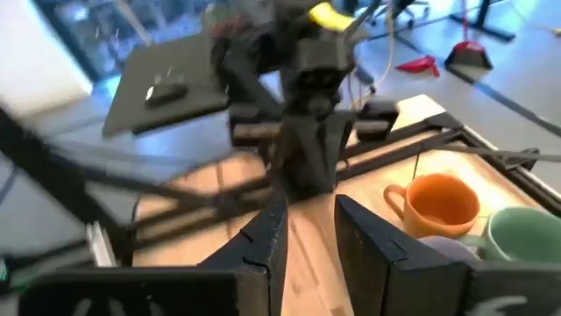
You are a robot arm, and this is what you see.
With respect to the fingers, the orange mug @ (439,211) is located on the right.
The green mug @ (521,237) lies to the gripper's right.
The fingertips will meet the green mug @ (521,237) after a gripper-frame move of 28.0cm right, 15.8cm down and 19.5cm forward.
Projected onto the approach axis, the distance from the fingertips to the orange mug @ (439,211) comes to 27.0cm.
